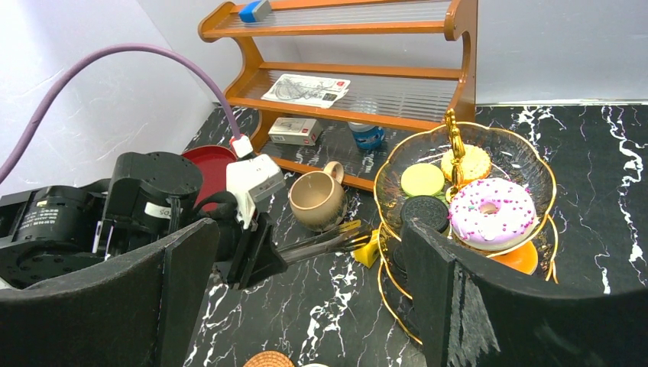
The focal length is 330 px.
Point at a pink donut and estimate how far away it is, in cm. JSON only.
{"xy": [494, 221], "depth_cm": 26.7}
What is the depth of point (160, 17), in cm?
86.0
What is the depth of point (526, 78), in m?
0.64
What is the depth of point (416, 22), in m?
0.42
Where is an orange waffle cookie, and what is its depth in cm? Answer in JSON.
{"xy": [475, 164], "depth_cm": 33.3}
